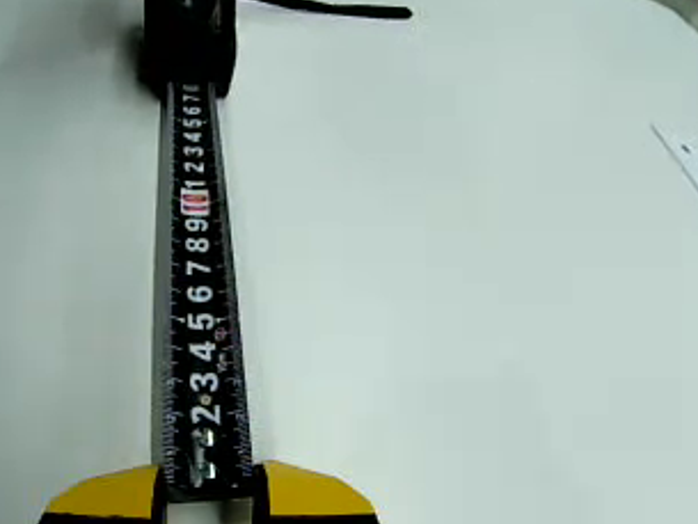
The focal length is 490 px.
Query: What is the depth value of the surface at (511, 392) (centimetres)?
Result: From the lens, the surface at (511, 392) is about 16.6 cm away.
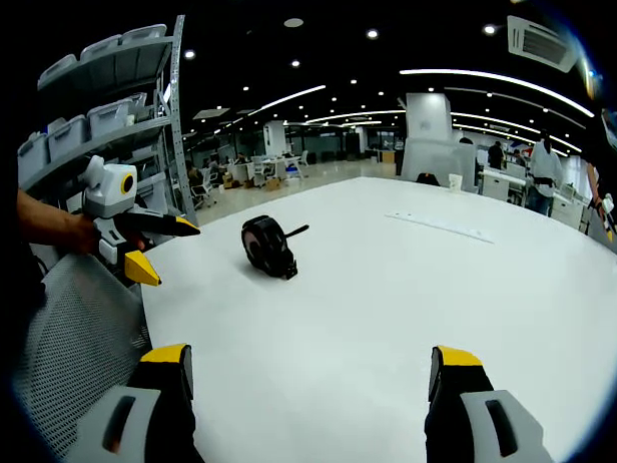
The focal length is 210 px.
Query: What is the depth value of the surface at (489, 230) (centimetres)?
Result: From the lens, the surface at (489, 230) is about 40.3 cm away.
